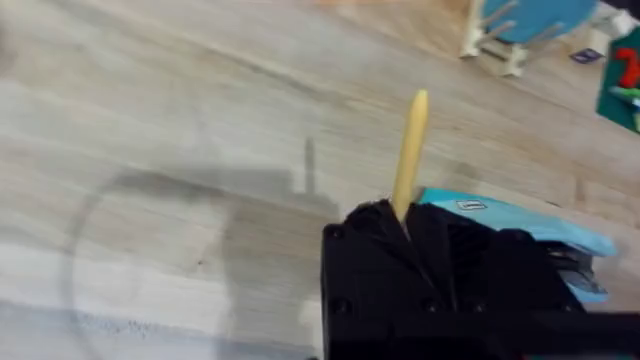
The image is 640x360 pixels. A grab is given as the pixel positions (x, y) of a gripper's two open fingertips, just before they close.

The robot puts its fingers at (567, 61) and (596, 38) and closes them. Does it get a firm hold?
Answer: Yes

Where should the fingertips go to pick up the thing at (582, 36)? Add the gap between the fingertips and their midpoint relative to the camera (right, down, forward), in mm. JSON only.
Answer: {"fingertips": [[571, 69], [586, 19]], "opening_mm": 81, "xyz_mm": [365, -194, 507]}

